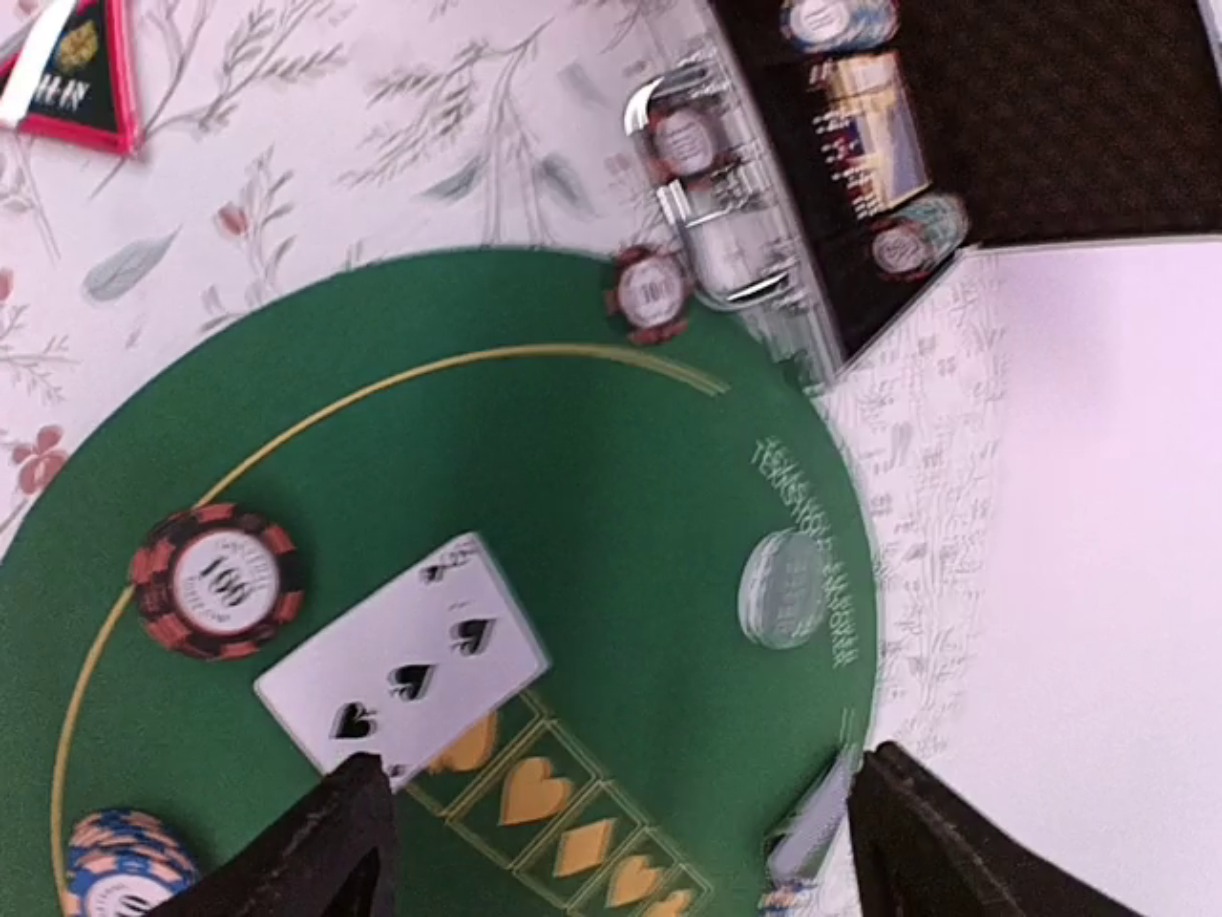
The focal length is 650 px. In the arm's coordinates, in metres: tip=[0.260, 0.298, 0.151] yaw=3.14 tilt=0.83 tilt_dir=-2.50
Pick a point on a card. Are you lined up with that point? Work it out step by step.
Card: pixel (440, 648)
Spot straight below the gripper: (359, 637)
Offset right in the image: about 0.028 m
Offset up in the image: about -0.007 m
Image right, in the arm's axes = (cos(yaw), sin(yaw)) = (cos(3.14), sin(3.14)) = (-1.000, 0.002)
Image up, in the arm's axes = (-sin(yaw), cos(yaw)) = (-0.002, -1.000)
Move = offset right * image right + offset up * image up = 0.028 * (-1.000, 0.002) + (-0.007) * (-0.002, -1.000) = (-0.028, 0.007) m
Goal = tip + move = (0.260, 0.298) + (-0.028, 0.007) = (0.232, 0.305) m
Distance to move = sqrt((-0.028)^2 + 0.007^2) = 0.029 m
Lined up (within 0.02 m)? 0.029 >= 0.02, so no
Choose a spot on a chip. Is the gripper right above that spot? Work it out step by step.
Chip: pixel (218, 568)
Spot straight below the gripper: (359, 637)
Offset right in the image: about -0.044 m
Offset up in the image: about 0.028 m
Image right, in the arm's axes = (cos(yaw), sin(yaw)) = (cos(3.14), sin(3.14)) = (-1.000, 0.002)
Image up, in the arm's axes = (-sin(yaw), cos(yaw)) = (-0.002, -1.000)
Move = offset right * image right + offset up * image up = -0.044 * (-1.000, 0.002) + 0.028 * (-0.002, -1.000) = (0.044, -0.028) m
Goal = tip + move = (0.260, 0.298) + (0.044, -0.028) = (0.304, 0.270) m
Distance to move = sqrt(0.044^2 + (-0.028)^2) = 0.052 m
Lined up (within 0.02 m)? 0.052 >= 0.02, so no
